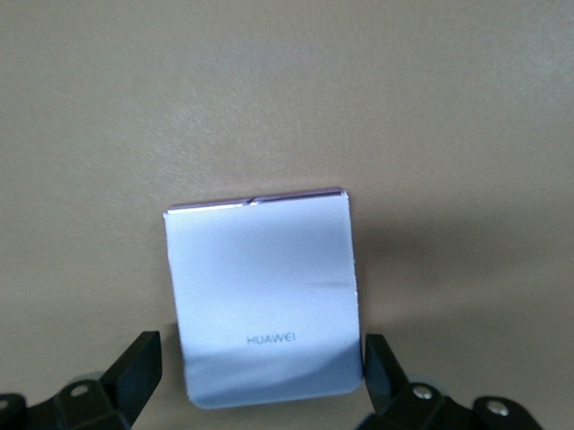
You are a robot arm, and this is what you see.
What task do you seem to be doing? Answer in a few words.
Grasping or placing a flat silvery device
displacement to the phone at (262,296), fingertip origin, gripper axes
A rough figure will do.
Left by 0 cm, then up by 3 cm, then back by 2 cm
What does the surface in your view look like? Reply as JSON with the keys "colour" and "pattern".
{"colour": "beige-brown", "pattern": "plain"}
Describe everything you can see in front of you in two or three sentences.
A flat, squarish, silvery-blue device with rounded corners and HUAWEI printed on it lies on a plain beige-brown surface. My two black gripper fingers come in from the bottom of the view, one on each side of it. Soft shadows fall on the surface around the device, and nothing else is in view.
